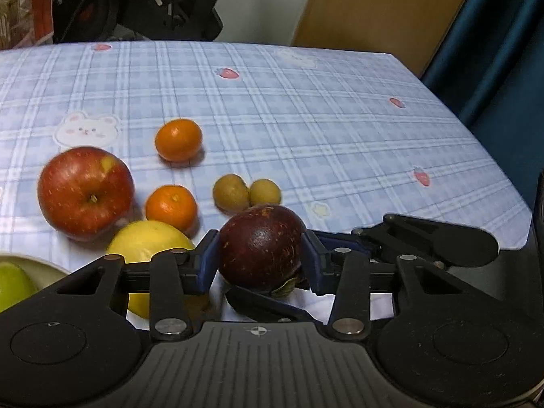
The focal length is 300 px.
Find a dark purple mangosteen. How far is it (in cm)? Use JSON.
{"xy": [260, 248], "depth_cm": 14.7}
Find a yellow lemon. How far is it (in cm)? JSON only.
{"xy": [148, 244], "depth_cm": 14.4}
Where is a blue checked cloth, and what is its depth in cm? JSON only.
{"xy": [305, 119], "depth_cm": 34.3}
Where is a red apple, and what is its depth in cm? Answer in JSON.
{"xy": [86, 194], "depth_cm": 15.7}
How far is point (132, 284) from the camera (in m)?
0.088
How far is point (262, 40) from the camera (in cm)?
127.4
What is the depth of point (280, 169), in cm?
27.9
